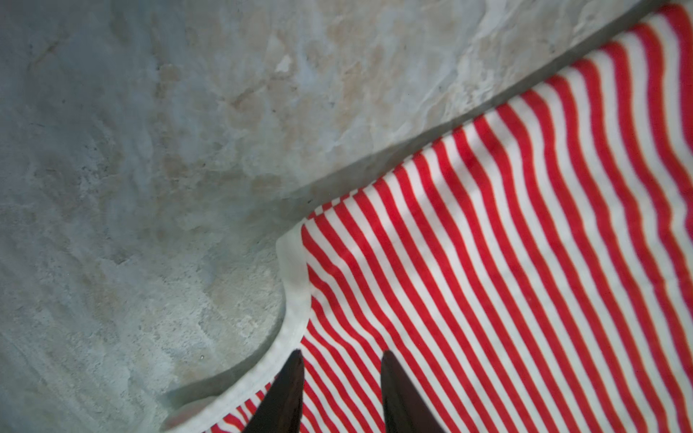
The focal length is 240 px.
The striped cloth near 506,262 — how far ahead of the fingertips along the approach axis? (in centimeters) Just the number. 3.3
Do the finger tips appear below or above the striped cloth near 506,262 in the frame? below
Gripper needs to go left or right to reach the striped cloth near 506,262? right
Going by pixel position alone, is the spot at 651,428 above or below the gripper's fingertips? below
